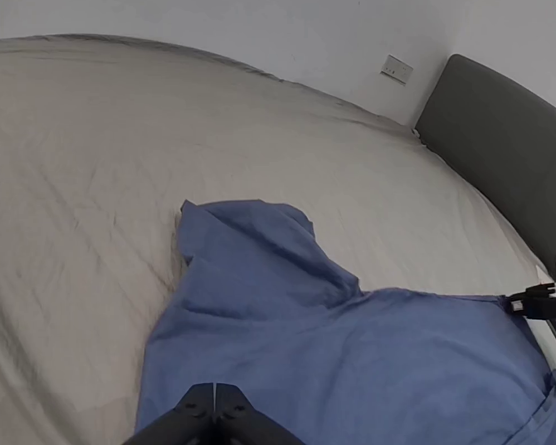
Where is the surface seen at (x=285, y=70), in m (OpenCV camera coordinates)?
(0.052, -0.638, 1.248)

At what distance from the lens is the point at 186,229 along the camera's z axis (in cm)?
29.8

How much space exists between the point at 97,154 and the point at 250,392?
1.137ft

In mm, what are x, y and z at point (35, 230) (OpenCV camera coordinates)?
(-224, 3, 235)

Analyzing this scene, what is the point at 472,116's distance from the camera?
124.8cm

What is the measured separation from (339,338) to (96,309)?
21.2 centimetres

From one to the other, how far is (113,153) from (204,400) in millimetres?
387

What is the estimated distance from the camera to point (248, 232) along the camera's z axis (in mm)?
326

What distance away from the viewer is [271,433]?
0.069 meters

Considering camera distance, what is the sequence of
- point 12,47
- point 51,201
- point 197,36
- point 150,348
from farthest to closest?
1. point 197,36
2. point 12,47
3. point 51,201
4. point 150,348

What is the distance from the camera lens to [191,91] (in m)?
0.703

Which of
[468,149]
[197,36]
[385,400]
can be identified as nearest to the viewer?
[385,400]

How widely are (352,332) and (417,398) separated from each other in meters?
0.095

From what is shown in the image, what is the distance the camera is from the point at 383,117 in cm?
148.6

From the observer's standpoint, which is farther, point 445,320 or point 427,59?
point 427,59

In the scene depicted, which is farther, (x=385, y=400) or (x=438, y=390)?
(x=438, y=390)

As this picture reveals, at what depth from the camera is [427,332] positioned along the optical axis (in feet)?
1.136

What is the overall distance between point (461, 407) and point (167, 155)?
0.489m

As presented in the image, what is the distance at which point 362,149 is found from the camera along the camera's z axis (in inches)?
32.96

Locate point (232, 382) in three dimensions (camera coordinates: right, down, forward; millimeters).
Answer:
(-29, 112, 201)

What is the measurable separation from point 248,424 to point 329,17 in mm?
1416

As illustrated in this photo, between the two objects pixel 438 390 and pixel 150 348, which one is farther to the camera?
pixel 438 390

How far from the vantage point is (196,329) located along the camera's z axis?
0.728ft
